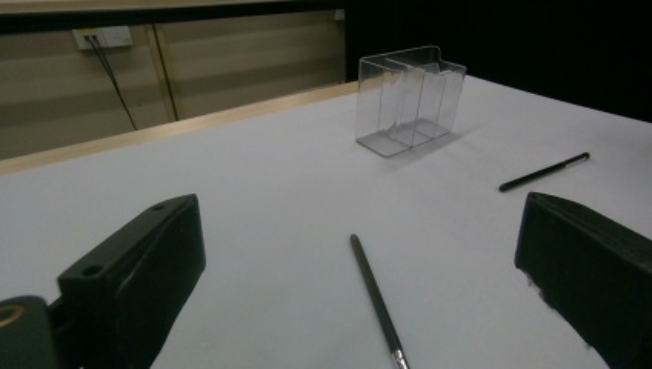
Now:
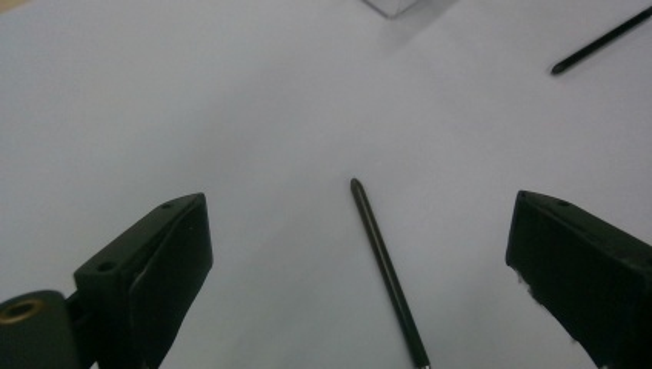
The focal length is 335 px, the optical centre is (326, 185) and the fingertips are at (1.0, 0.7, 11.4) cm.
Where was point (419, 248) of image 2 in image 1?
[400, 281]
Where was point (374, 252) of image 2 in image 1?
[364, 280]
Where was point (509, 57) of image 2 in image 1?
[468, 181]
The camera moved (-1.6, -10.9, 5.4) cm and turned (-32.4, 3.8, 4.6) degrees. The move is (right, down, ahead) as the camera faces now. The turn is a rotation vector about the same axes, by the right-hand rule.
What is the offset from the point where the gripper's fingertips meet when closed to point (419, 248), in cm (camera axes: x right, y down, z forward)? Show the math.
Same point in image 1: (400, 281)
Lens distortion: small
Without the rotation = (400, 281) rotated by (32.4, -3.8, -4.6) degrees = (376, 81)
Parallax in y = 81 - 248 = -167 px
Pixels from centre = 81 - 185 = -104 px
Depth = (focal length · move down - pixels from centre · move ahead) / parallax = (335 · (-10.9) - (-104) · 5.4) / (-167) = (-3651.5 - (-561.6)) / (-167) = -3089.9 / (-167) = 18.5 cm
Right of the camera = (x - centre x) · depth / focal length = (419 - 326) · 18.5 / 335 = 5.1 cm
Down from the camera = (y - centre y) · depth / focal length = (248 - 185) · 18.5 / 335 = 3.5 cm
Offset = (right, down, depth) - fingertips = (5.1, 3.5, 18.5) - (1.0, 0.7, 11.4) = (4.1, 2.8, 7.1) cm
Would the fingertips close on that exact spot? no
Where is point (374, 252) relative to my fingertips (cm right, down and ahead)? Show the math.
Same point in image 1: (364, 280)
Lens distortion: small
Without the rotation = (364, 280) rotated by (32.4, -3.8, -4.6) degrees = (341, 83)
Parallax in y = 83 - 252 = -169 px
Pixels from centre = 83 - 185 = -102 px
Depth = (focal length · move down - pixels from centre · move ahead) / parallax = (335 · (-10.9) - (-102) · 5.4) / (-169) = (-3651.5 - (-550.8)) / (-169) = -3100.7 / (-169) = 18.3 cm
Right of the camera = (x - centre x) · depth / focal length = (374 - 326) · 18.3 / 335 = 2.6 cm
Down from the camera = (y - centre y) · depth / focal length = (252 - 185) · 18.3 / 335 = 3.7 cm
Offset = (right, down, depth) - fingertips = (2.6, 3.7, 18.3) - (1.0, 0.7, 11.4) = (1.6, 3.0, 6.9) cm
Would the fingertips close on that exact spot? no
